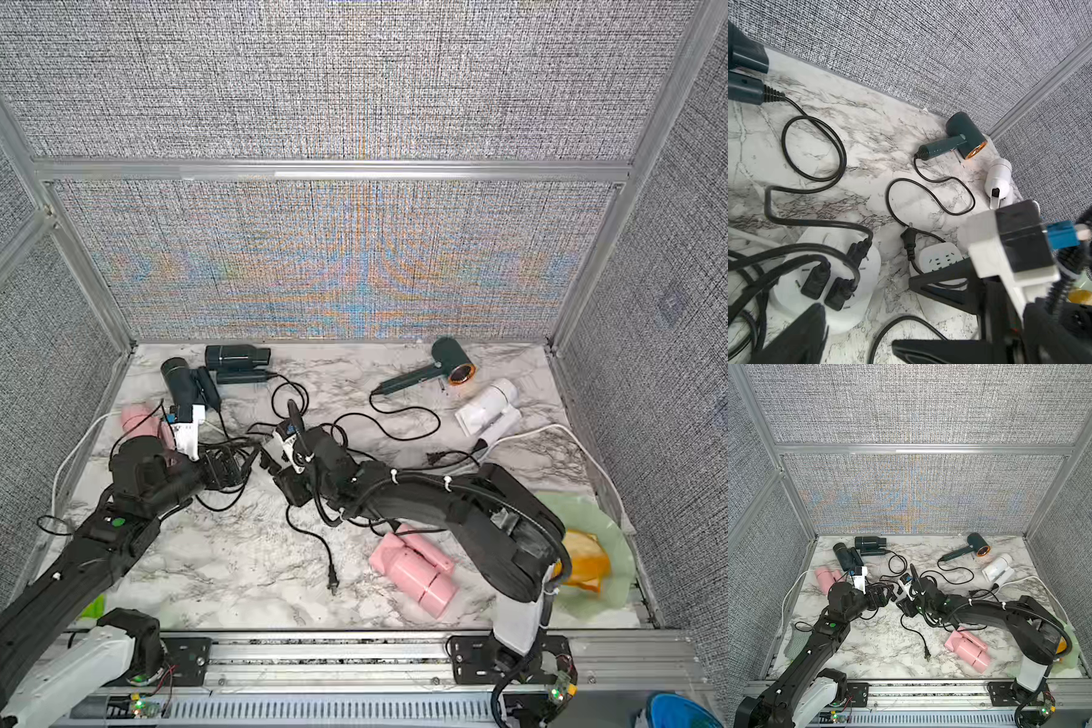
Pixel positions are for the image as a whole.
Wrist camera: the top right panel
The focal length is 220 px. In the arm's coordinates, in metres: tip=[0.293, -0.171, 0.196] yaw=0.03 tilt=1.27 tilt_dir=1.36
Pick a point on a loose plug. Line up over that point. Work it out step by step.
Loose plug: at (909, 241)
Where the gripper would land: (805, 355)
Offset right in the image ≈ 0.099 m
Offset up in the image ≈ 0.133 m
Image right, in the arm's axes = (cos(yaw), sin(yaw)) = (cos(0.03), sin(0.03)) = (1.000, 0.030)
Image up, in the arm's axes = (-sin(yaw), cos(yaw)) = (-0.030, 1.000)
Move = offset right * image right + offset up * image up = 0.099 * (1.000, 0.030) + 0.133 * (-0.030, 1.000) = (0.095, 0.136) m
Target = tip + move = (0.293, -0.171) + (0.095, 0.136) = (0.388, -0.035) m
Distance to move = sqrt(0.095^2 + 0.136^2) = 0.166 m
Lined up already (within 0.02 m)? 0.166 >= 0.02, so no
